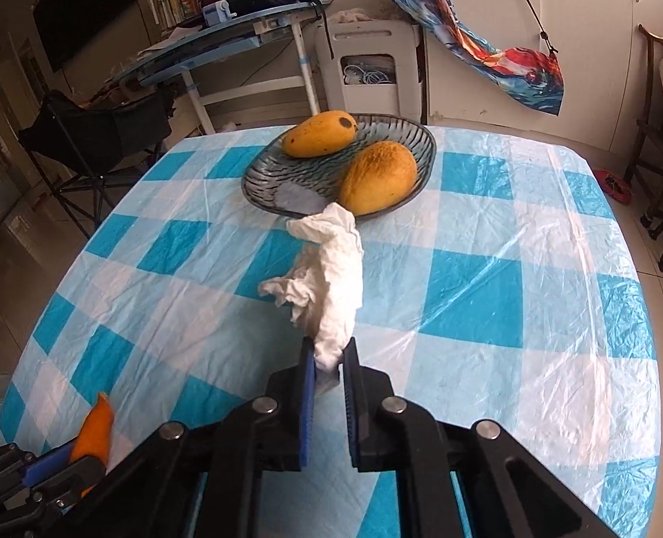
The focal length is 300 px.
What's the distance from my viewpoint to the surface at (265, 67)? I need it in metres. 1.123 m.
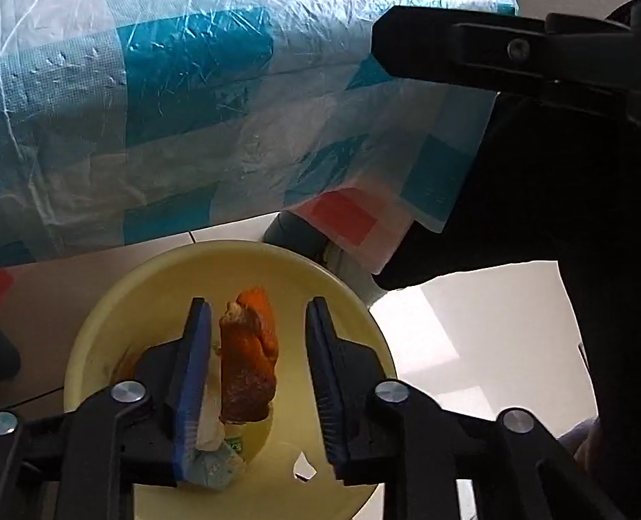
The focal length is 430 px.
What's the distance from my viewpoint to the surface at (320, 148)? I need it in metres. 0.243 m.
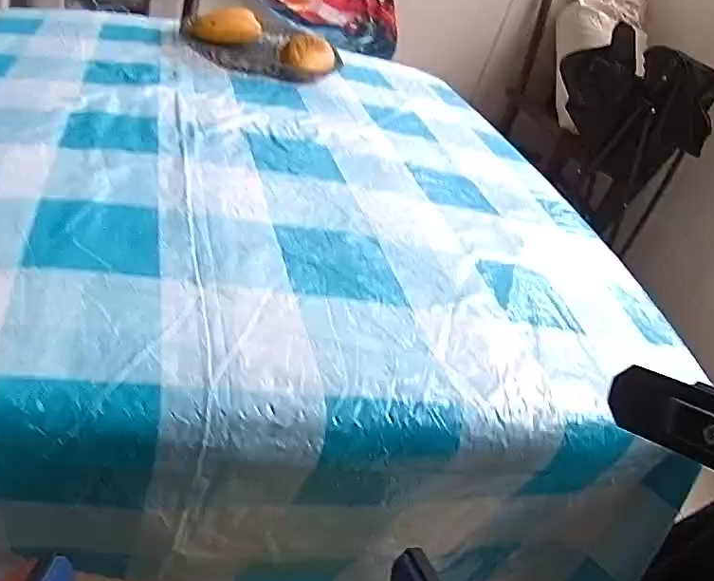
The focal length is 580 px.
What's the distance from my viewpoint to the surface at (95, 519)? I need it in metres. 0.178 m.
